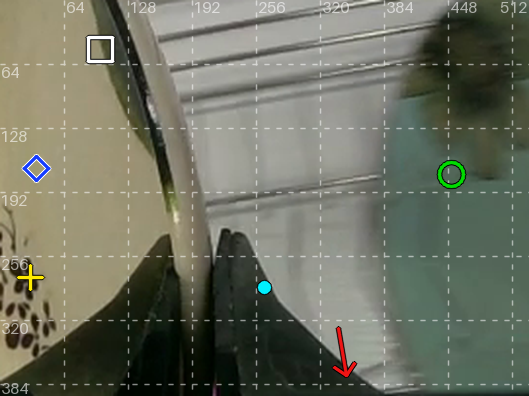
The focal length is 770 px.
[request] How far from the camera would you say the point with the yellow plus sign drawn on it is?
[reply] 222 millimetres
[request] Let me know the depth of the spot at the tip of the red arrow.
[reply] 87 millimetres
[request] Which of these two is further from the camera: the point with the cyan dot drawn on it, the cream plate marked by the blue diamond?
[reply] The cream plate marked by the blue diamond
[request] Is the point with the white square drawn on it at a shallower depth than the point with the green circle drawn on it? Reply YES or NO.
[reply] YES
